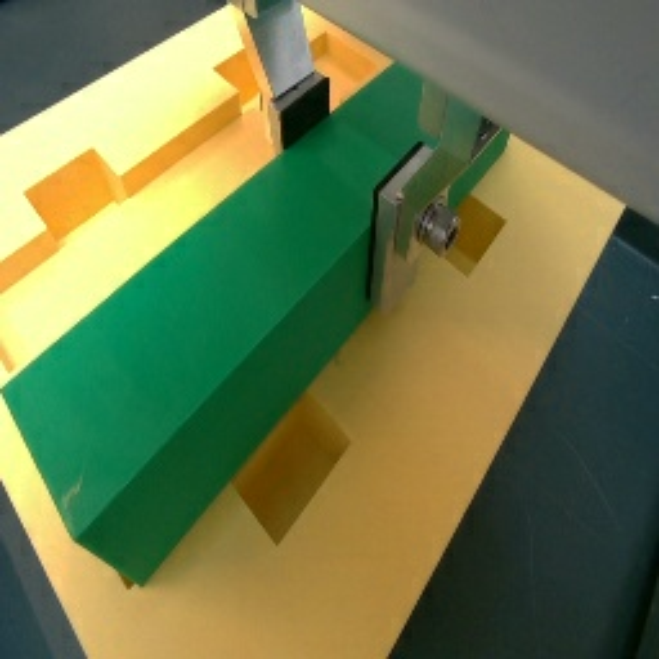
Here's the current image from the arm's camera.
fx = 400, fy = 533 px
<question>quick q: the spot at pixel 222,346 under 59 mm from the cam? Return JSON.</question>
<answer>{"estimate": false}</answer>
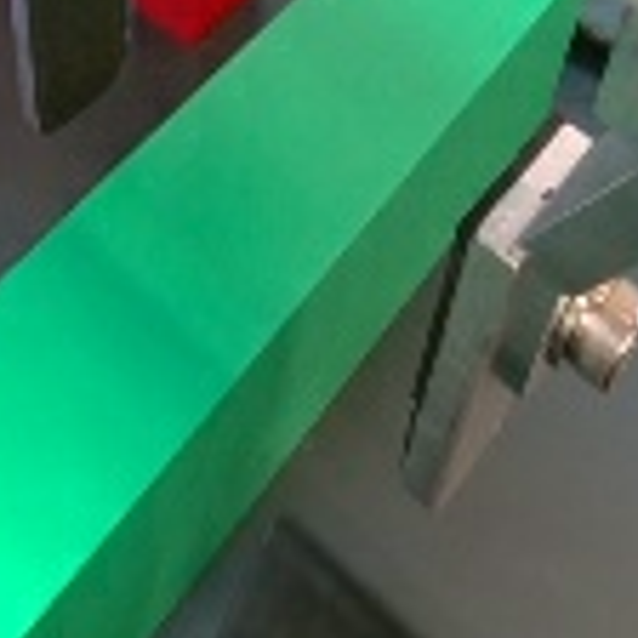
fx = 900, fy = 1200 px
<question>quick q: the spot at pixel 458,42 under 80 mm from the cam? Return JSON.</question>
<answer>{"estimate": false}</answer>
